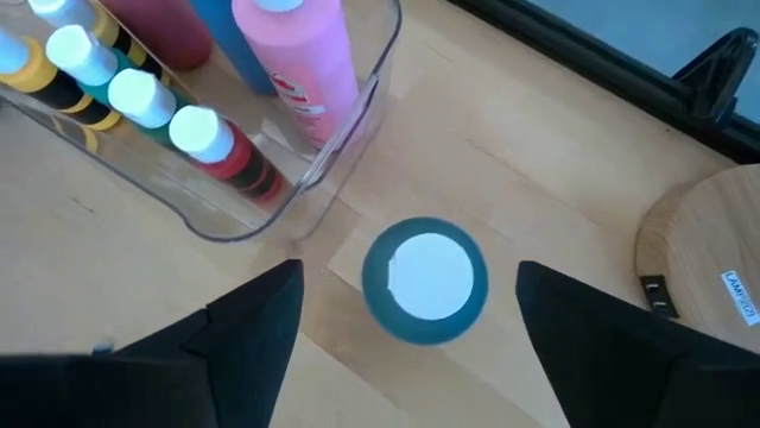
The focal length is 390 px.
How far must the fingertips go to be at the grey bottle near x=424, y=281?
0.6 in.
